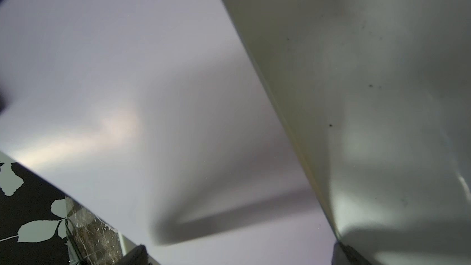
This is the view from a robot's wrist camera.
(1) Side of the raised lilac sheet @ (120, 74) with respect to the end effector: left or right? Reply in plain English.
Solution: I'm going with left.
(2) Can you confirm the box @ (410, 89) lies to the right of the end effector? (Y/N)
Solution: Y.
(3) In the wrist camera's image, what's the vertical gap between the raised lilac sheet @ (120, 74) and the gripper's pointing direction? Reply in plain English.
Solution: That's 7.9cm up, gripper frame.
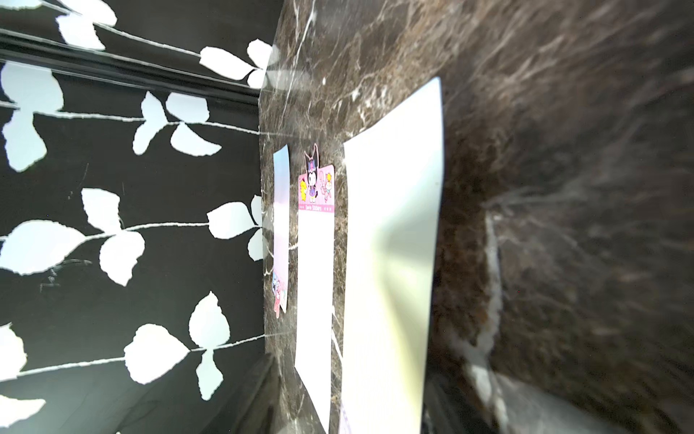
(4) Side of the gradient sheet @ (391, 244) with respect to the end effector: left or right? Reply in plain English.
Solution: I'm going with right.
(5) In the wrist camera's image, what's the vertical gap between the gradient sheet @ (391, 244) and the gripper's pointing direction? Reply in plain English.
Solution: That's 2.3cm up, gripper frame.
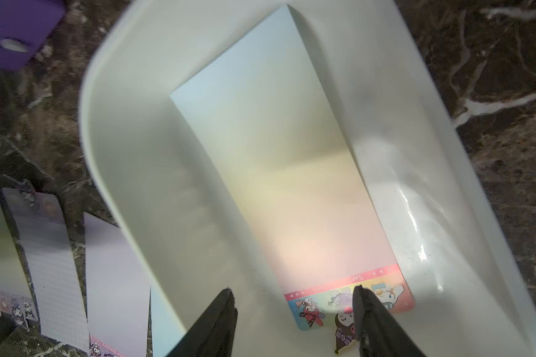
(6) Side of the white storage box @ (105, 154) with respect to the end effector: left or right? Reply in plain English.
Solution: I'm going with left.
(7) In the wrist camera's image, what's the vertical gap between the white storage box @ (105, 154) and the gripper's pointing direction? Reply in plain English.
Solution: That's 4.6cm up, gripper frame.
